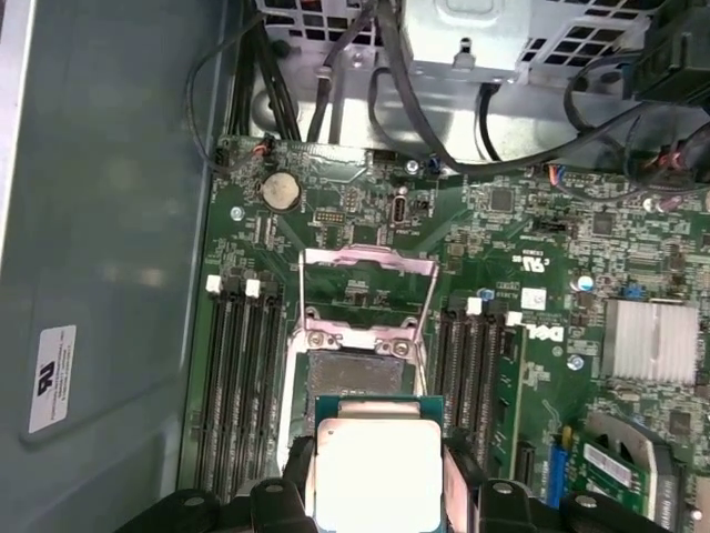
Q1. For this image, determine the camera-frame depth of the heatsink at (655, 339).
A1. 23 cm

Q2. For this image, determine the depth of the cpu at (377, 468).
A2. 15 cm

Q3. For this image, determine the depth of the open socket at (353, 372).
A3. 24 cm

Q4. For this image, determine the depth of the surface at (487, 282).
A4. 25 cm

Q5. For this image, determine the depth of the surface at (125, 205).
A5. 16 cm

